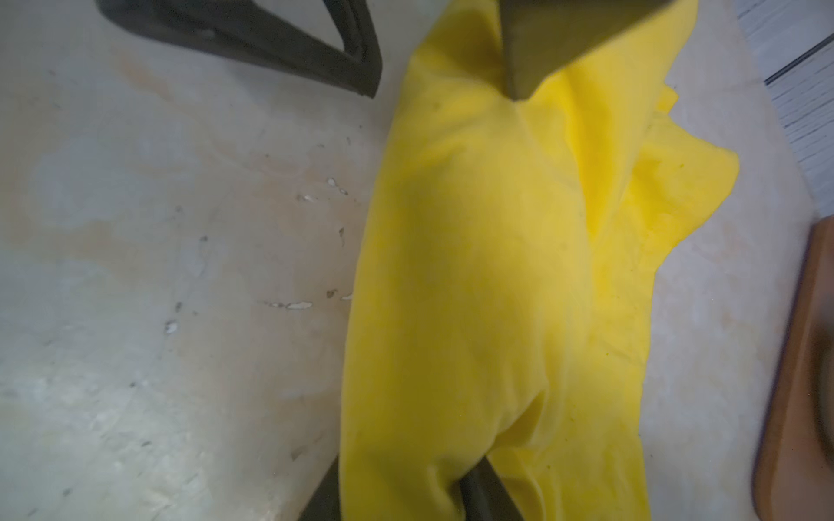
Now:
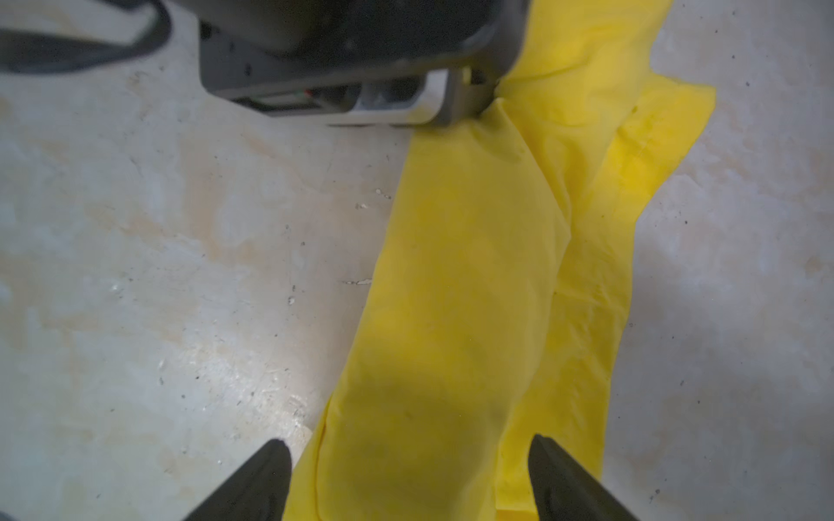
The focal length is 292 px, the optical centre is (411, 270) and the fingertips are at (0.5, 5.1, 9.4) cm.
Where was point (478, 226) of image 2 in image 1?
[517, 235]
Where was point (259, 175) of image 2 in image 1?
[137, 121]
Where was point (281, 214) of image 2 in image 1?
[171, 189]
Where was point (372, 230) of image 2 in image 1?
[318, 234]
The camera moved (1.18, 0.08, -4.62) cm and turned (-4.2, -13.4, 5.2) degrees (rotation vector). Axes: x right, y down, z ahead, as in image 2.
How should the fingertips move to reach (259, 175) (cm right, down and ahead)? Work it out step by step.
Match in image 1: (137, 121)
Lens distortion: small
Corrected for the turn = (137, 121) rotated by (4.2, 13.4, -5.2) degrees = (227, 141)
Parallax in y = 141 - 175 = -34 px
Pixels from centre = 141 - 270 = -129 px
Depth = (focal length × move down - pixels from centre × move ahead) / parallax = (292 × 0.08 - (-129) × (-4.62)) / (-34) = (23.36 - 595.98) / (-34) = -572.62 / (-34) = 16.8 cm
Right of the camera ≈ -8.7 cm
Down from the camera ≈ -5.1 cm
From the fingertips = (right, down, depth) - fingertips = (-8.7, -5.1, 16.8) - (0.5, 5.1, 9.4) = (-9.2, -10.2, 7.4) cm
Would the fingertips close on that exact spot? no
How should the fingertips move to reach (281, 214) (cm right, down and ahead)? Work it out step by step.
Match in image 1: (171, 189)
Lens distortion: small
Corrected for the turn = (171, 189) rotated by (4.2, 13.4, -5.2) degrees = (259, 196)
Parallax in x = 259 - 281 = -22 px
Pixels from centre = 259 - 411 = -152 px
Depth = (focal length × move right - pixels from centre × move ahead) / parallax = (292 × 1.18 - (-152) × (-4.62)) / (-22) = (344.56 - 702.24) / (-22) = -357.68 / (-22) = 16.3 cm
Right of the camera ≈ -7.2 cm
Down from the camera ≈ -2.9 cm
From the fingertips = (right, down, depth) - fingertips = (-7.2, -2.9, 16.3) - (0.5, 5.1, 9.4) = (-7.7, -8.0, 6.9) cm
Would the fingertips close on that exact spot? no
